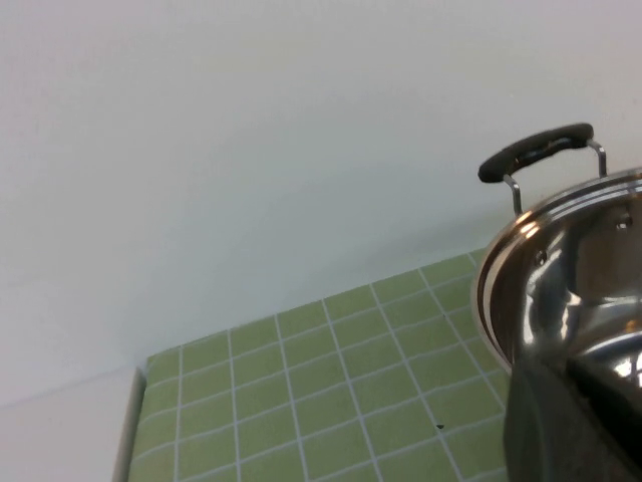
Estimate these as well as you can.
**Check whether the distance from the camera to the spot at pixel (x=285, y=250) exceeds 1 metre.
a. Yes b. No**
b.

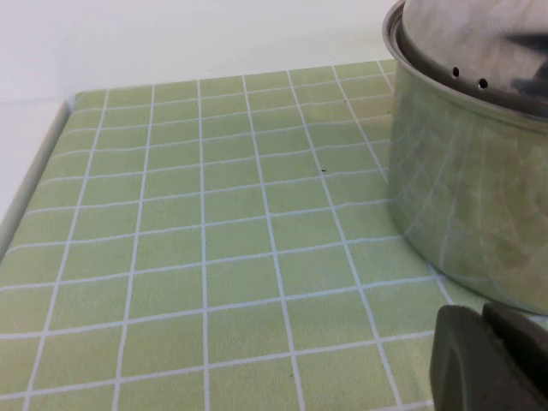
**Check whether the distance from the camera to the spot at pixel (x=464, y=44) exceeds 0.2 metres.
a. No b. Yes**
b.

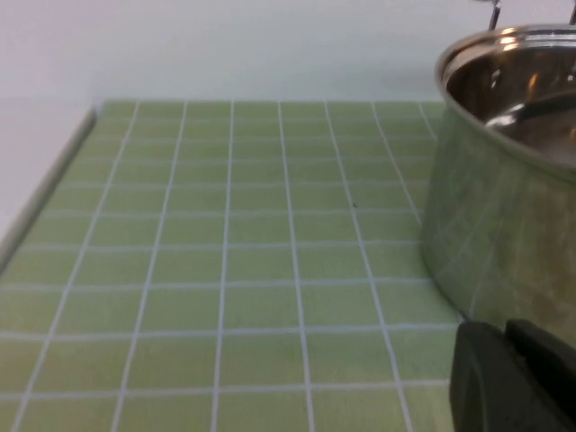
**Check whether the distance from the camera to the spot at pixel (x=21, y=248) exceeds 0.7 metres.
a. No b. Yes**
a.

